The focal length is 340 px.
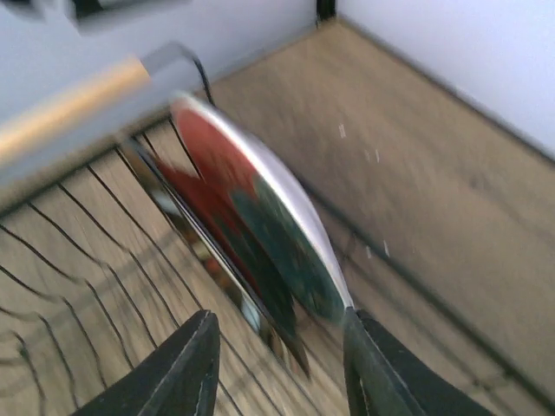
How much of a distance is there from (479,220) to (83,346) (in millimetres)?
453

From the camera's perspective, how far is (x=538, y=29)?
38.3cm

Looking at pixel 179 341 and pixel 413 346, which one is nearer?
pixel 179 341

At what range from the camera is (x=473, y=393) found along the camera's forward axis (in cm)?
30.0

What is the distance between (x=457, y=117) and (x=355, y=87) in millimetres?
150

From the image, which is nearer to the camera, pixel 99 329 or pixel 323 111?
pixel 99 329

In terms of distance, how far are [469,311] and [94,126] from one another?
0.579 metres

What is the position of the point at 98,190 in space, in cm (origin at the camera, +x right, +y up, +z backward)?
(-23.8, 2.4, -45.2)

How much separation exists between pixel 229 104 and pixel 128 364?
1.213 ft

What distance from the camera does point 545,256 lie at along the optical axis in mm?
355

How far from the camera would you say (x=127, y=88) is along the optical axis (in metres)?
0.258

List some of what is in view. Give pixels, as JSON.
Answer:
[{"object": "red plate", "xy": [234, 195]}]

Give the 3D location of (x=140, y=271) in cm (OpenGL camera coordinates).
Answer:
(-15.5, -7.3, -38.8)

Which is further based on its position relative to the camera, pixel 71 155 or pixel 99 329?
pixel 71 155

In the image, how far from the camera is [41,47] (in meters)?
0.446

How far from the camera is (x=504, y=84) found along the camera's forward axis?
446 millimetres

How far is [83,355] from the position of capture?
345mm

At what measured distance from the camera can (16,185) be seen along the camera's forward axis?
0.468 metres
